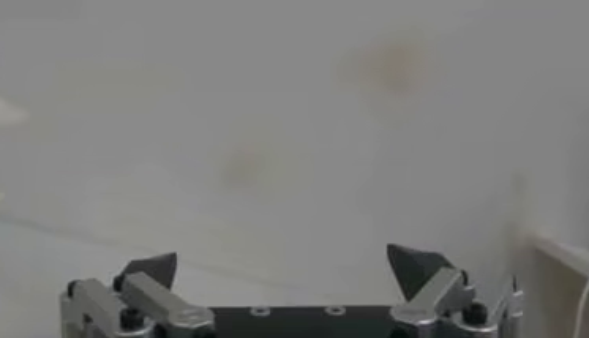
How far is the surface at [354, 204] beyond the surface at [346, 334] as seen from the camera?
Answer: 544 mm.
